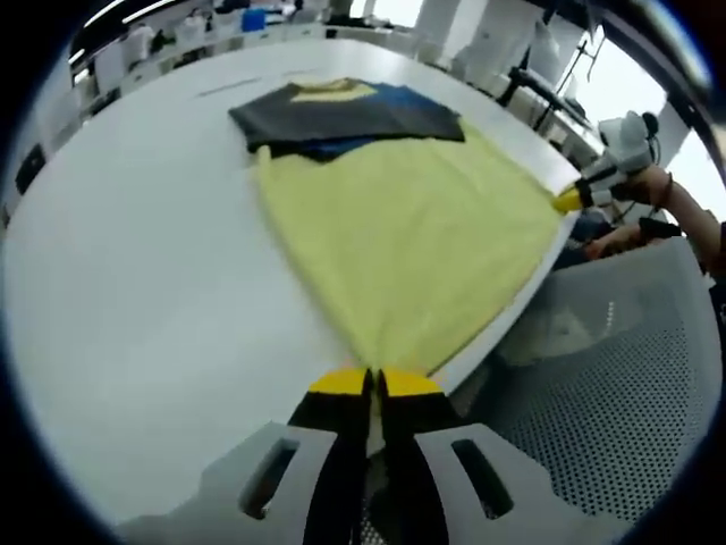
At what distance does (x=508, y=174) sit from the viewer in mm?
279

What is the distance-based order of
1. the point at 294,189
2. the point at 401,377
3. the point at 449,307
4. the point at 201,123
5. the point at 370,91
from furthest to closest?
the point at 370,91, the point at 201,123, the point at 294,189, the point at 449,307, the point at 401,377

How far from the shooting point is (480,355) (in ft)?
0.474

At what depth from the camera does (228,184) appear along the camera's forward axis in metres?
0.176

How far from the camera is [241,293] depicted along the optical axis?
5.27 inches

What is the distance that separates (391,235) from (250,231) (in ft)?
0.343

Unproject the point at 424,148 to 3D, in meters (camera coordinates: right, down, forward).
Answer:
(0.062, -0.141, 0.257)

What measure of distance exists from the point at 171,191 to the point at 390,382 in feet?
0.792

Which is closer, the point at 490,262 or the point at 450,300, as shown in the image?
the point at 450,300

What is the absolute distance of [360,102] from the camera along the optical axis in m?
0.287

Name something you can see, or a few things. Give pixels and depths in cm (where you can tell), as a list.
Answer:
- white worktop [136, 295]
- perforated grey chair [613, 386]
- garment [397, 227]: 18.2 cm

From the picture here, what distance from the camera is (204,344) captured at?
4.43 inches

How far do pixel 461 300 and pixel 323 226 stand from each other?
0.367ft

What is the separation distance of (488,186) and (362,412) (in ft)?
0.865

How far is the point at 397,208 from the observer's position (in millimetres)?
194

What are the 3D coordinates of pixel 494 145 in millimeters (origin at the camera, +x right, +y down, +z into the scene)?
(194, -194, 315)

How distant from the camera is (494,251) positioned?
194 mm

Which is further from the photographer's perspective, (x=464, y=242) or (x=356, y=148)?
(x=356, y=148)
